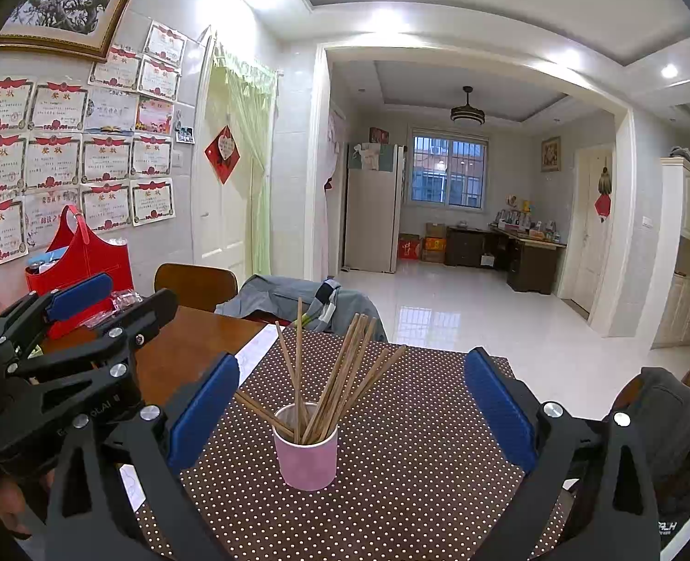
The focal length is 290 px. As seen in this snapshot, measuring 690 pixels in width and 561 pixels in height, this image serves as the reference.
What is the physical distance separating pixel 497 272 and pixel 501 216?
0.784 meters

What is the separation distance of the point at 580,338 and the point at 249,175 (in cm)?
309.2

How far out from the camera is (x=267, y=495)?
282mm

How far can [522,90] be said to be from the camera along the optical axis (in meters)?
2.115

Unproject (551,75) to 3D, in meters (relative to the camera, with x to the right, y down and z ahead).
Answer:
(1.617, -1.615, 1.365)

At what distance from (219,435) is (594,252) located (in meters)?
3.192

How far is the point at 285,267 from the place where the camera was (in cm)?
244.4

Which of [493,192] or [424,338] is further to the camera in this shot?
[493,192]

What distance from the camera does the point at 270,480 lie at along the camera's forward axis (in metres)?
0.306

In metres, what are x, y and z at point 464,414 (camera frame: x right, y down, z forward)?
(0.213, 0.241, 0.443)

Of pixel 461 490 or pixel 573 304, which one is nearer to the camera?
pixel 461 490

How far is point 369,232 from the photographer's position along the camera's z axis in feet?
11.467

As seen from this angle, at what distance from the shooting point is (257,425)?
405mm

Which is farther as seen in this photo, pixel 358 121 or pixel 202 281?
pixel 358 121

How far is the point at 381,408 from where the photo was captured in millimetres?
465

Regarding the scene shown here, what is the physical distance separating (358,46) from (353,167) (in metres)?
1.658

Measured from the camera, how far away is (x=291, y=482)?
11.48 inches

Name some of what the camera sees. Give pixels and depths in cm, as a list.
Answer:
- chopsticks [336,380]: 33.3 cm
